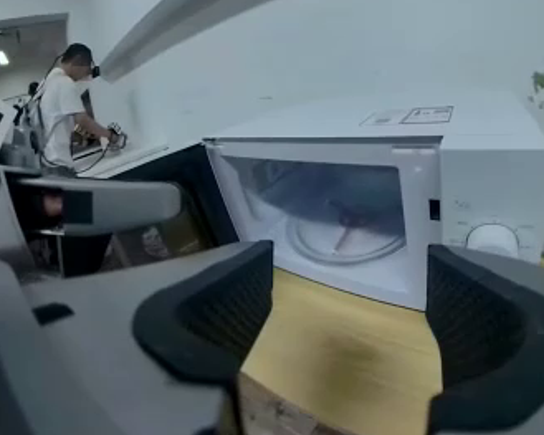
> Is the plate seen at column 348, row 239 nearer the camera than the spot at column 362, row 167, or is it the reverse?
the plate seen at column 348, row 239
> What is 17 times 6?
102
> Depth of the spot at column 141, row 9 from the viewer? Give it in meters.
approx. 0.967 metres
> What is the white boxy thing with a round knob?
It is a microwave oven.
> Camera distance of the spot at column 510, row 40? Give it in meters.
approx. 0.274 metres
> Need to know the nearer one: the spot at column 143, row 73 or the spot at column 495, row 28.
the spot at column 495, row 28
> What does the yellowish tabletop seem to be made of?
Wood or a wood-look material
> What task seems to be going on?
Opening or using a microwave
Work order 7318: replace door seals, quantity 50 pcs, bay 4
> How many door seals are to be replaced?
The work order calls for 50 door seals.
